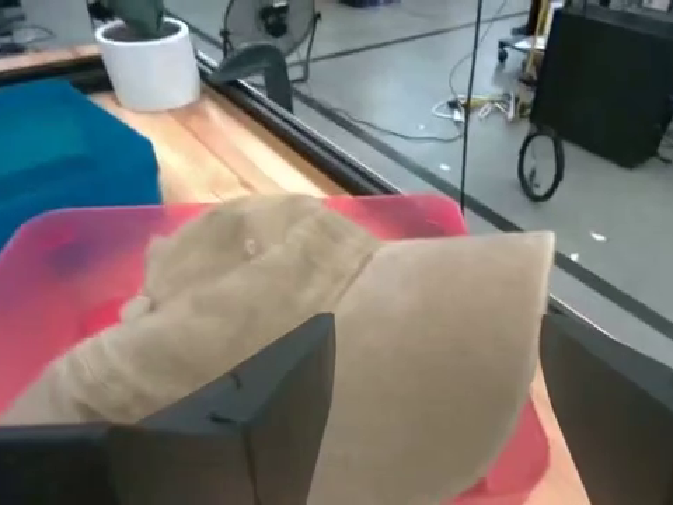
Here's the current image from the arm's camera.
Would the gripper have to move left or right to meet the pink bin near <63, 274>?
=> left
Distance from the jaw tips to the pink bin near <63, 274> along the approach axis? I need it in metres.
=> 0.152 m
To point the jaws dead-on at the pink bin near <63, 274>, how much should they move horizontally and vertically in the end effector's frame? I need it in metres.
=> 0.210 m to the left and 0.050 m down
